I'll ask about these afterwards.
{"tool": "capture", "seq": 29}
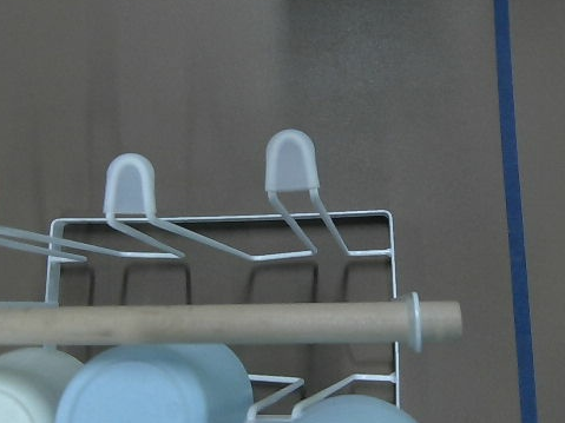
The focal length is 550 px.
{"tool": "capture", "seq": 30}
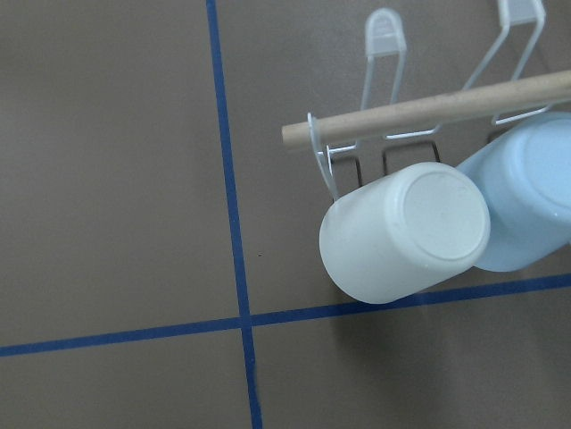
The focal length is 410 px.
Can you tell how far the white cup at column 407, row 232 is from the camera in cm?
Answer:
19.2 cm.
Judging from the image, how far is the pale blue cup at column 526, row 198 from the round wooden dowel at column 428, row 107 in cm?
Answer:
6.1 cm.
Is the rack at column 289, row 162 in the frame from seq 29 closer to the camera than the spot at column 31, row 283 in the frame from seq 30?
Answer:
Yes.
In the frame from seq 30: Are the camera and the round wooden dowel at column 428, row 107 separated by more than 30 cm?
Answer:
No.
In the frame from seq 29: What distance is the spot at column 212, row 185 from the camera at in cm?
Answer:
37.6 cm.
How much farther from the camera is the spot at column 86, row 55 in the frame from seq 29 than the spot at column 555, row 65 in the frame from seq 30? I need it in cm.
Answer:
6.3 cm.
